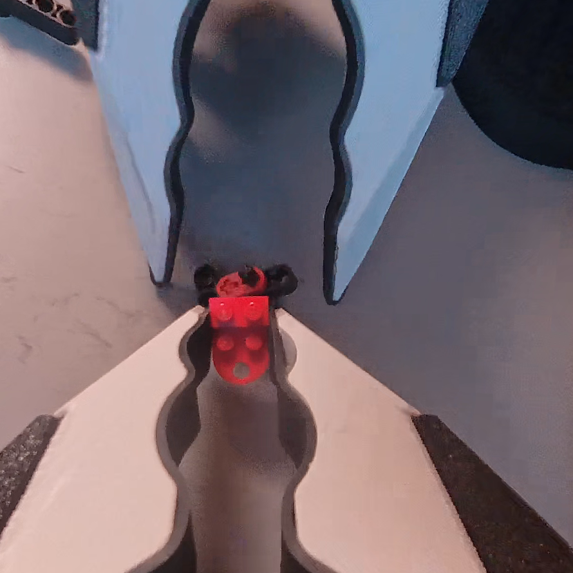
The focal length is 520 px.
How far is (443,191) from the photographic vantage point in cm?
24.5

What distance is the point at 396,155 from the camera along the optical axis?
0.474ft

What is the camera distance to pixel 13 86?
0.18 meters

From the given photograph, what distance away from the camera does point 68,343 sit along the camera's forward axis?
0.15 metres

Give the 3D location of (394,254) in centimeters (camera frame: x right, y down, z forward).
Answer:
(4.2, -1.0, 21.7)

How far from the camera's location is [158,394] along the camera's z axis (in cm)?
9.8

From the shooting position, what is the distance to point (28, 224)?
160mm

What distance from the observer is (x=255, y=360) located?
0.465 feet

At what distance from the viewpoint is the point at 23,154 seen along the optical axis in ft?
0.56

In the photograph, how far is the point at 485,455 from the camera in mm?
194
